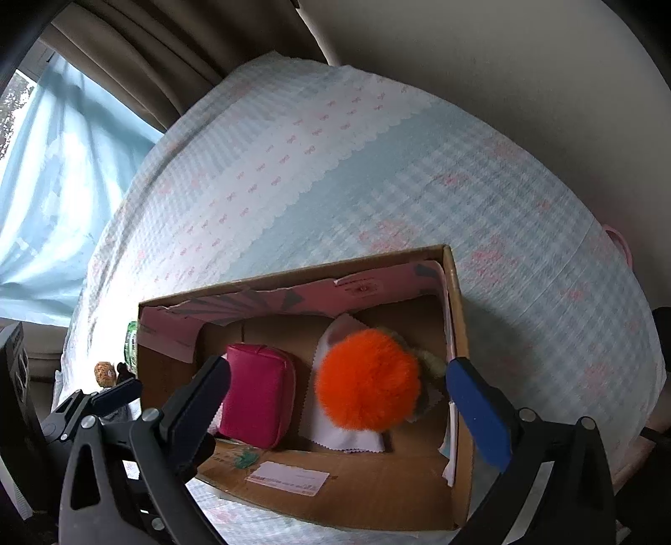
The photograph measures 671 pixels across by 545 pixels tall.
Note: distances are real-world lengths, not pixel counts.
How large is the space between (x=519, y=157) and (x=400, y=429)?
312 mm

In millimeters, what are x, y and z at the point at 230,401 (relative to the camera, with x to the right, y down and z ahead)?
(-99, 108, 213)

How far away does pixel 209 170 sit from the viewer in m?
0.391

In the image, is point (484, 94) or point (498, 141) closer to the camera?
point (498, 141)

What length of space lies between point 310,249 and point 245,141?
26.3 centimetres

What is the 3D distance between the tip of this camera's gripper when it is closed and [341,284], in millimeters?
50

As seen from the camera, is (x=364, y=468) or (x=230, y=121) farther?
(x=230, y=121)

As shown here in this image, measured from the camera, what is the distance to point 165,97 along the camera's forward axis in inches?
16.90

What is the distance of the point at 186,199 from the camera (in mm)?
399

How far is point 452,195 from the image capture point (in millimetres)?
229

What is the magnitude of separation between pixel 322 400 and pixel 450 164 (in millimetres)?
261

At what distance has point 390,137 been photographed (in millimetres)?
270

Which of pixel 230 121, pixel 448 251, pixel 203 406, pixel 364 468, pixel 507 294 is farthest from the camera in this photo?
pixel 230 121

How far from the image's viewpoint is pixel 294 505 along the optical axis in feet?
0.420

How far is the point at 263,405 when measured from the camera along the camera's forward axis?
209mm

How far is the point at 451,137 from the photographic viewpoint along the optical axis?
0.244 meters

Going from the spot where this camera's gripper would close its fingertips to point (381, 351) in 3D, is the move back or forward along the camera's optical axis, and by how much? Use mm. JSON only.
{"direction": "forward", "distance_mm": 25}

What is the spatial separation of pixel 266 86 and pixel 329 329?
0.507m

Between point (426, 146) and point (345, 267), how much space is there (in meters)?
0.209

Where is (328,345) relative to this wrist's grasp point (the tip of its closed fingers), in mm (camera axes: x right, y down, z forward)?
(-7, 12, 87)

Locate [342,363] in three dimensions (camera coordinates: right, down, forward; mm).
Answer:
(5, 48, 162)

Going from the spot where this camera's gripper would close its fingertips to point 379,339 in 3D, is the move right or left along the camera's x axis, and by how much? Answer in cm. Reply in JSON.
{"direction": "right", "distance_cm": 2.7}

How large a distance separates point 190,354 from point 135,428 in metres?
0.253

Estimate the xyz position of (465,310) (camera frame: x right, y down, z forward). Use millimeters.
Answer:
(112, 19, 202)

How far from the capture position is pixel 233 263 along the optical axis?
1.026 ft

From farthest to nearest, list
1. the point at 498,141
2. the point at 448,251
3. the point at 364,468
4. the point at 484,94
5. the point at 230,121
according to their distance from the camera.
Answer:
the point at 230,121 > the point at 484,94 > the point at 498,141 > the point at 364,468 > the point at 448,251

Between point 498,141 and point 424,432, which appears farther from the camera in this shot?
point 498,141
